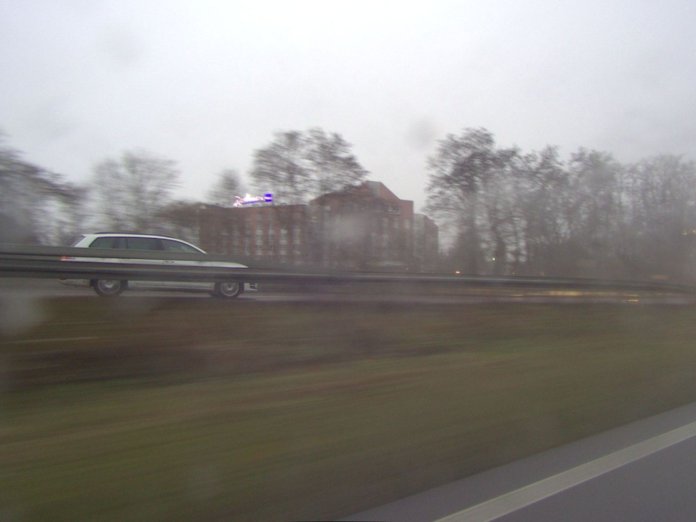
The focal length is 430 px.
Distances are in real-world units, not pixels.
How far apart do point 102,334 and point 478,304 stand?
328 inches

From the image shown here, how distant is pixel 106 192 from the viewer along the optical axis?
141 feet

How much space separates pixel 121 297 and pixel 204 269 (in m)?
1.58

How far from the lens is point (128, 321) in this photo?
22.0 ft

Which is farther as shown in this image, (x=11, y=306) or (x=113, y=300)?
(x=113, y=300)

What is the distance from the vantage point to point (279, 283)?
29.0 feet

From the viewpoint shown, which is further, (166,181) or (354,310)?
(166,181)

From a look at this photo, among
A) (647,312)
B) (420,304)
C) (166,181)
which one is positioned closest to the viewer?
(420,304)

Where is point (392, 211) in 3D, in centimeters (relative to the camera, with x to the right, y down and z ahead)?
(538, -580, 5223)

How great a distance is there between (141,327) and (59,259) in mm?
2140

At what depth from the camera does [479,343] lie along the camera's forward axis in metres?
8.74

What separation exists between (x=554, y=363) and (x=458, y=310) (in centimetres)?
369

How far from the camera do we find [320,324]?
8.09 m

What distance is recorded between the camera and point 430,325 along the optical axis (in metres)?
9.21

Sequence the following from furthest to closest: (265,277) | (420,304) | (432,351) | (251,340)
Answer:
(420,304), (265,277), (432,351), (251,340)

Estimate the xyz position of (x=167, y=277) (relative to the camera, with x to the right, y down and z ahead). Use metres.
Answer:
(-3.40, 0.29, 8.01)

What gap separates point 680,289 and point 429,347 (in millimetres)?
13048

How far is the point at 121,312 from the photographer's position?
7.00 m

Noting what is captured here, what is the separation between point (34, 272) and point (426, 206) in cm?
5882

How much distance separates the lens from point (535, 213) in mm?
53214

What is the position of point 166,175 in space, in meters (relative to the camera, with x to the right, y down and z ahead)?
(-18.77, -8.53, 44.02)

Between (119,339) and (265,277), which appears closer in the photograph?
(119,339)

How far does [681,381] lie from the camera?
19.3 feet
